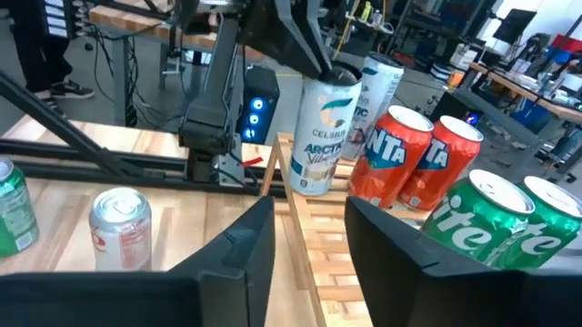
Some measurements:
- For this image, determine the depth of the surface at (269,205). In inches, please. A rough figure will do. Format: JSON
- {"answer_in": 4}
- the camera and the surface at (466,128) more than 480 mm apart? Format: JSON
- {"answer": false}
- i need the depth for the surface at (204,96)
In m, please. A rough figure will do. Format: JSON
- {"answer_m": 0.49}
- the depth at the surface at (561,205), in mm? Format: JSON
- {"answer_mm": 260}
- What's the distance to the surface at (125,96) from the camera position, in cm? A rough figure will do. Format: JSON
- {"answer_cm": 147}
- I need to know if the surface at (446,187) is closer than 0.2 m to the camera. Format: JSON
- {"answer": false}
